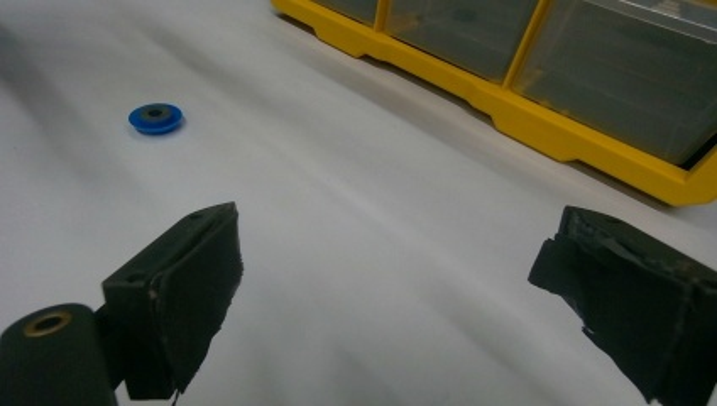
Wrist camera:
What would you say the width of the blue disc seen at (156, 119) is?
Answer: Just about 2.9 cm.
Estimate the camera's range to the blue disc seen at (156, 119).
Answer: The camera is 21.7 cm from the blue disc seen at (156, 119).
